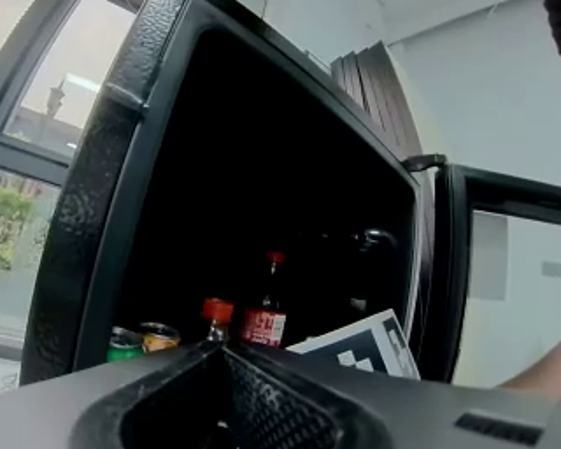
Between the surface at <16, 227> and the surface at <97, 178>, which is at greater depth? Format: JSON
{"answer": "surface at <16, 227>"}

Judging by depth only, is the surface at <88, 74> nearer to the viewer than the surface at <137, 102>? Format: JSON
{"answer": false}

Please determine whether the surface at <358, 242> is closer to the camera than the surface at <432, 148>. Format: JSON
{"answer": true}

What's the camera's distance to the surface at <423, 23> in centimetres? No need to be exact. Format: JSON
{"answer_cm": 158}

